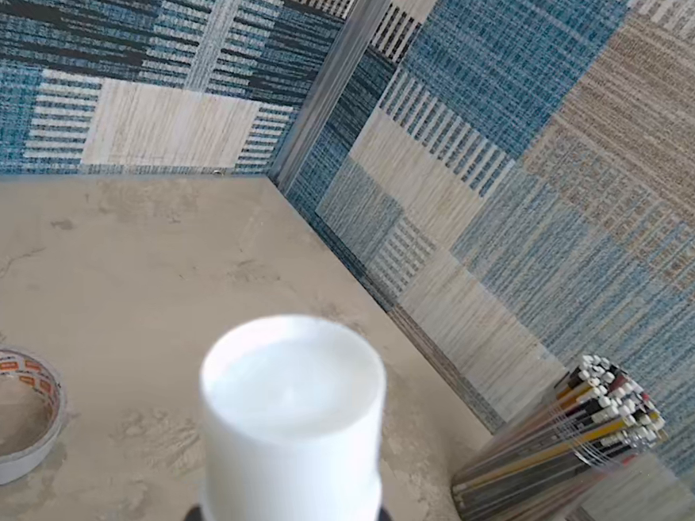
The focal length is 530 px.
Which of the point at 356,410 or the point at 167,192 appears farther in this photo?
the point at 167,192

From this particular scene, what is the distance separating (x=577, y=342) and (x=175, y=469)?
489 mm

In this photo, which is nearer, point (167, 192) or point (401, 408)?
point (401, 408)

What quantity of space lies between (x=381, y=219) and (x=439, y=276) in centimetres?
12.1

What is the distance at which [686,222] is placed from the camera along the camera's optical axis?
1.963 feet

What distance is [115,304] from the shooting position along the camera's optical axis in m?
0.488

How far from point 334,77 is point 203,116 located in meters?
0.223

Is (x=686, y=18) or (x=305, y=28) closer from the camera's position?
(x=686, y=18)

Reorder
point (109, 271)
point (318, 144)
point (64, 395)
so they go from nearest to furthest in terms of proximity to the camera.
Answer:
point (64, 395) → point (109, 271) → point (318, 144)

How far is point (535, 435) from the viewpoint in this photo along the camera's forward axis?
511 millimetres

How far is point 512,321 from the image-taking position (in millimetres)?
721

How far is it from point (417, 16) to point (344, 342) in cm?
75.5

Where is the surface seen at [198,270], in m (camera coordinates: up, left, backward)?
(-0.009, 0.172, -0.592)

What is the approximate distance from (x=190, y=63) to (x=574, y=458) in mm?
570

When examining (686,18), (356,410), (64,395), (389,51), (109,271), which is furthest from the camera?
(389,51)

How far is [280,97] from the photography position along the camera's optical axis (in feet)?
2.610

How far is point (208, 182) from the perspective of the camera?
737 mm

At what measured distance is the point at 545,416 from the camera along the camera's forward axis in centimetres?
50.7

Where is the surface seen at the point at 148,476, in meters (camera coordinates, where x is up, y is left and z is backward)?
(-0.151, 0.151, -0.392)

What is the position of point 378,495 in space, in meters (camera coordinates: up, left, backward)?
(-0.029, -0.004, -0.074)

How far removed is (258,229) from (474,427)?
360 millimetres

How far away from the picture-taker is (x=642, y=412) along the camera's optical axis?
0.474 meters

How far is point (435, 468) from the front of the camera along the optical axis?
0.580 meters
